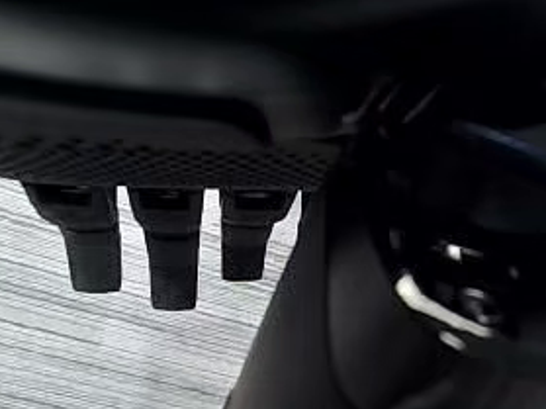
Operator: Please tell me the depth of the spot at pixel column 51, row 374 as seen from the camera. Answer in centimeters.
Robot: The depth is 58.0 centimeters.
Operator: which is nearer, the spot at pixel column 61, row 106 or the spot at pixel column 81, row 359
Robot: Going with the spot at pixel column 61, row 106.
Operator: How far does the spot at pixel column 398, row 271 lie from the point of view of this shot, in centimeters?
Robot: It's about 6.1 centimeters away.
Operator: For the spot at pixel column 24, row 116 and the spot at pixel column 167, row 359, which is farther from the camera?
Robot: The farther one is the spot at pixel column 167, row 359.
